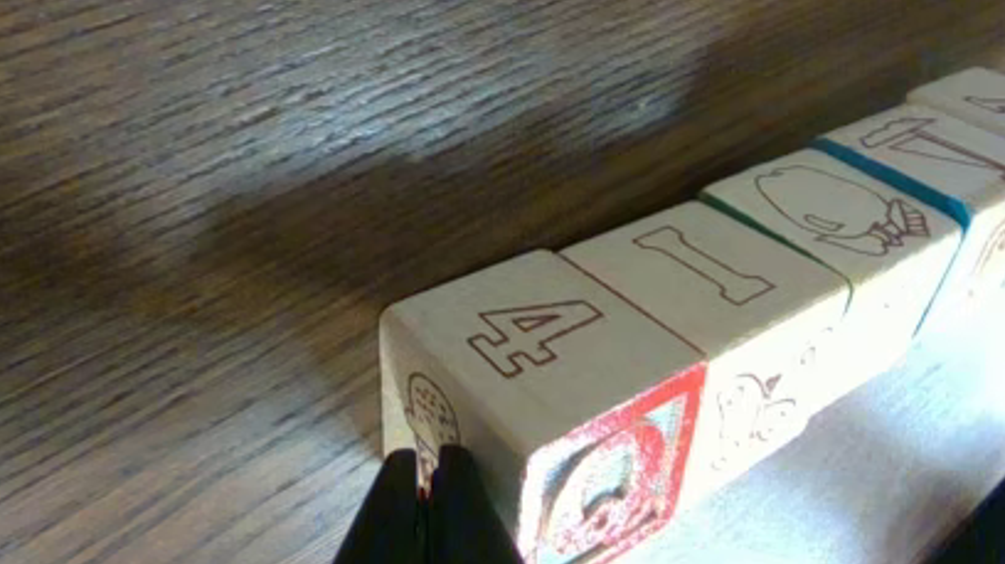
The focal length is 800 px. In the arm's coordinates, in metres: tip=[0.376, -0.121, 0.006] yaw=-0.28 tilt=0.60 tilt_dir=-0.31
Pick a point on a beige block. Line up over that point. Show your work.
Beige block: at (732, 289)
Going straight down, the gripper lands at: (351, 400)
Error right in the image ≈ 0.046 m
Error up in the image ≈ 0.015 m
Image right, in the arm's axes = (cos(yaw), sin(yaw)) = (cos(-0.28), sin(-0.28)) = (0.961, -0.276)
Image up, in the arm's axes = (-sin(yaw), cos(yaw)) = (0.276, 0.961)
Move = error right × image right + error up × image up = 0.046 × (0.961, -0.276) + 0.015 × (0.276, 0.961) = (0.048, 0.002) m
New position = tip + move = (0.376, -0.121) + (0.048, 0.002) = (0.424, -0.119) m
Length of the move = √(0.048² + 0.002²) = 0.048 m
Lined up before moving (within 0.02 m)? 0.048 ≥ 0.02, so no
